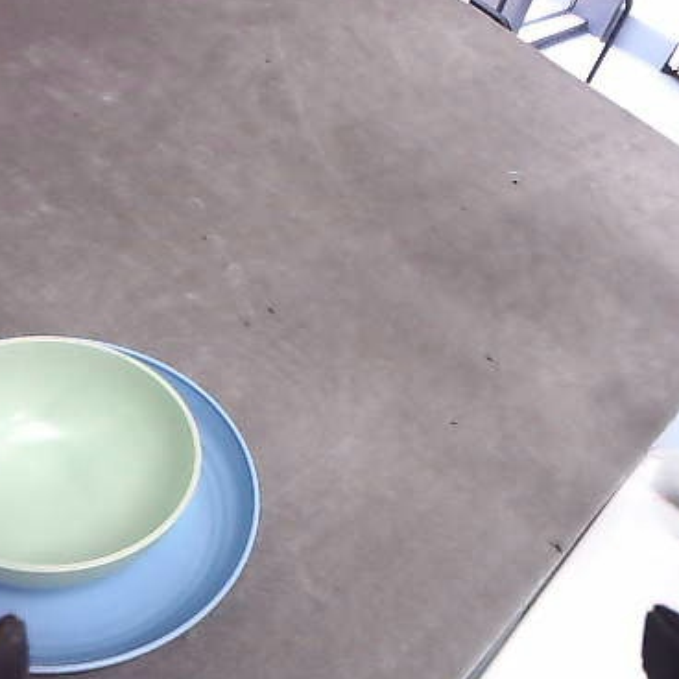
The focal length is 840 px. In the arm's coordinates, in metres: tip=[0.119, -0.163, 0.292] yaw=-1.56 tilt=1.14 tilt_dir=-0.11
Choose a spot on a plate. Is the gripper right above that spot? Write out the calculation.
Plate: at (96, 624)
Where the gripper would land: below the image
Gap right in the image ≈ -0.052 m
Gap up in the image ≈ 0.149 m
Image right, in the arm's axes = (cos(yaw), sin(yaw)) = (cos(-1.56), sin(-1.56)) = (0.011, -1.000)
Image up, in the arm's axes = (-sin(yaw), cos(yaw)) = (1.000, 0.011)
Move = gap right × image right + gap up × image up = -0.052 × (0.011, -1.000) + 0.149 × (1.000, 0.011) = (0.148, 0.054) m
Target = tip + move = (0.119, -0.163) + (0.148, 0.054) = (0.267, -0.109) m
Length of the move = √(0.148² + 0.054²) = 0.158 m
Lined up (within 0.02 m)? 0.158 ≥ 0.02, so no
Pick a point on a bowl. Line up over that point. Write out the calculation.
Bowl: at (43, 454)
Where the gripper would land: below the image
Gap right in the image ≈ -0.098 m
Gap up in the image ≈ 0.237 m
Image right, in the arm's axes = (cos(yaw), sin(yaw)) = (cos(-1.56), sin(-1.56)) = (0.011, -1.000)
Image up, in the arm's axes = (-sin(yaw), cos(yaw)) = (1.000, 0.011)
Move = gap right × image right + gap up × image up = -0.098 × (0.011, -1.000) + 0.237 × (1.000, 0.011) = (0.236, 0.101) m
Target = tip + move = (0.119, -0.163) + (0.236, 0.101) = (0.355, -0.062) m
Length of the move = √(0.236² + 0.101²) = 0.257 m
Lined up before the move (within 0.02 m)? 0.257 ≥ 0.02, so no
